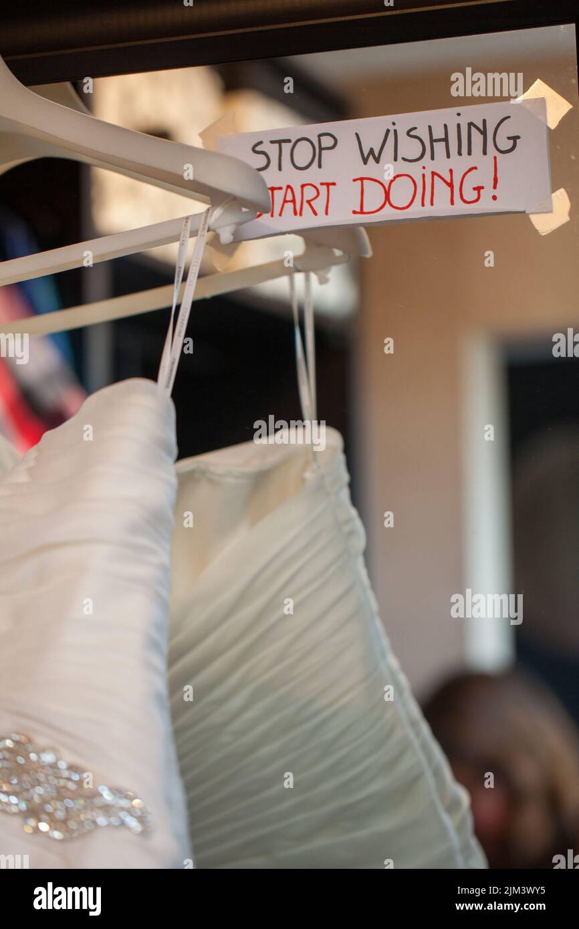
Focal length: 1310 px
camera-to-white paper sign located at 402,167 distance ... 821 millimeters.
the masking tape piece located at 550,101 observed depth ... 865 millimeters.
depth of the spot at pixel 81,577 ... 630 millimeters.
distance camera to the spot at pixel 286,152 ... 839 millimeters.
